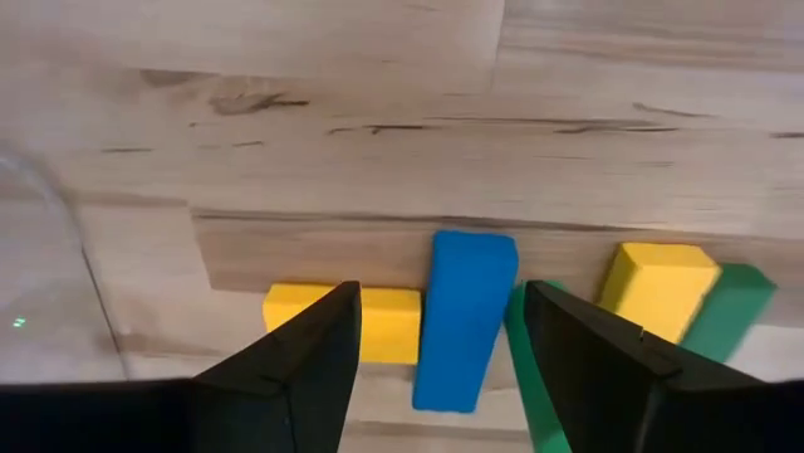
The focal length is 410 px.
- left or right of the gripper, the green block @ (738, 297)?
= right
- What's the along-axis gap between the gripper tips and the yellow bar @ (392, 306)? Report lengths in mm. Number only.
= 38
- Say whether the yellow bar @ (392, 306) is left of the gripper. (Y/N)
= Y
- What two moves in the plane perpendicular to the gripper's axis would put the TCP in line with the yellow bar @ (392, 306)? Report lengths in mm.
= left: 17 / down: 26
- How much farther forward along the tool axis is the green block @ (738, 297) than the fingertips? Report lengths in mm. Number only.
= 30
